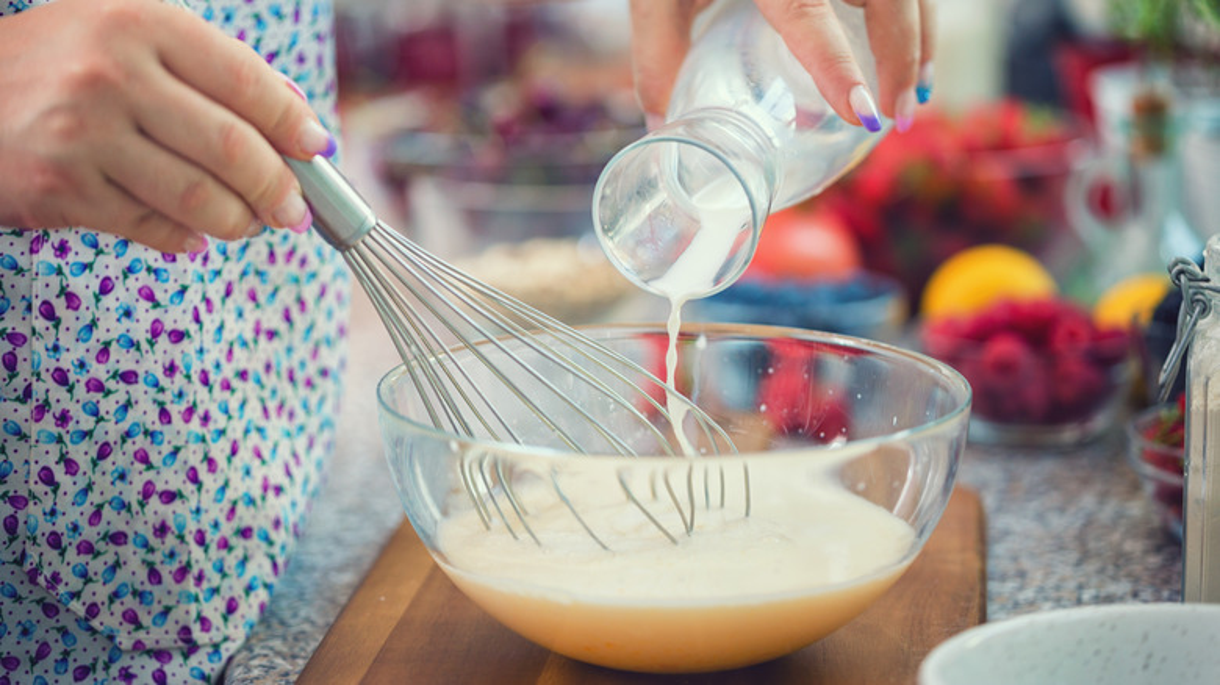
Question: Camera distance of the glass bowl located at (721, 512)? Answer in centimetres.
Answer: Roughly 67.6 centimetres

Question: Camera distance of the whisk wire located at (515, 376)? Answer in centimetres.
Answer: Roughly 75.4 centimetres

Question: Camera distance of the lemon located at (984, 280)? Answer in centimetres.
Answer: Roughly 109.2 centimetres

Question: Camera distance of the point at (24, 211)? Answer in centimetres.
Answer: Roughly 59.2 centimetres

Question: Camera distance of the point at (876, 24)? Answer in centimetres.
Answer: Roughly 75.4 centimetres

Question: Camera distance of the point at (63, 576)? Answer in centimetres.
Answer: Roughly 71.7 centimetres

